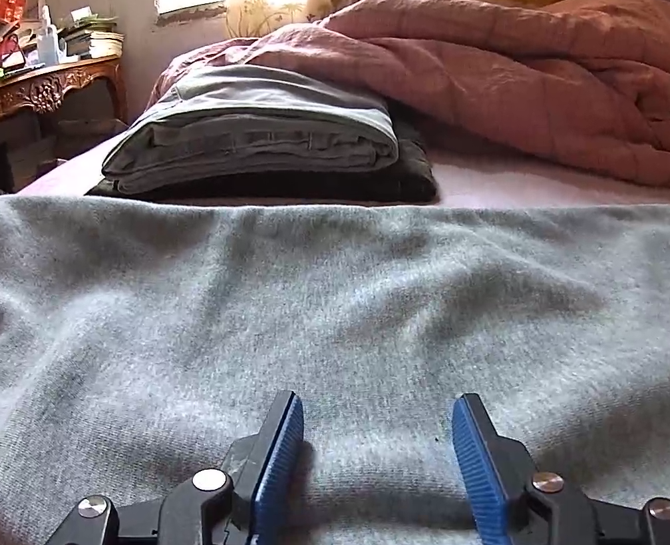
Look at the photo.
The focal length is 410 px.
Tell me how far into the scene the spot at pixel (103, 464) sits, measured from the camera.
9.7 centimeters
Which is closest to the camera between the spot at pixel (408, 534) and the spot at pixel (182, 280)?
The spot at pixel (408, 534)
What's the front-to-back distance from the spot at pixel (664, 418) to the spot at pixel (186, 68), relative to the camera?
52.8 centimeters
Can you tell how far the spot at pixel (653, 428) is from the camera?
9.5 centimeters
